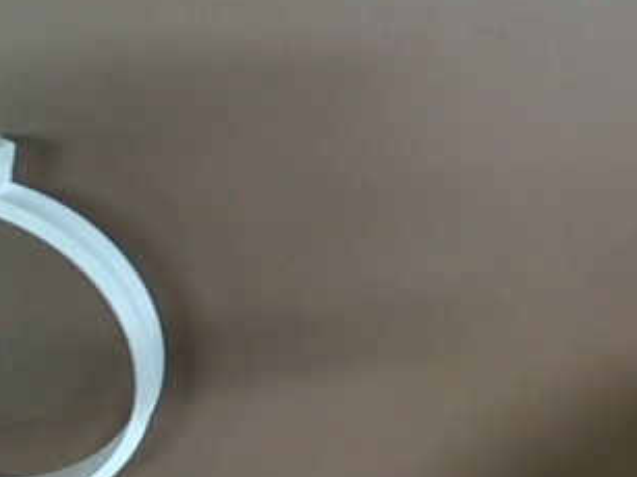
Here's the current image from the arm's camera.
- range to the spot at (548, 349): 379 mm.
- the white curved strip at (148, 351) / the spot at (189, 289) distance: 33 mm.
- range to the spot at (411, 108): 348 mm.
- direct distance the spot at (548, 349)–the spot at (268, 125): 168 mm.
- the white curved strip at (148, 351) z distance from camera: 369 mm.
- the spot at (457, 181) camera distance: 356 mm.
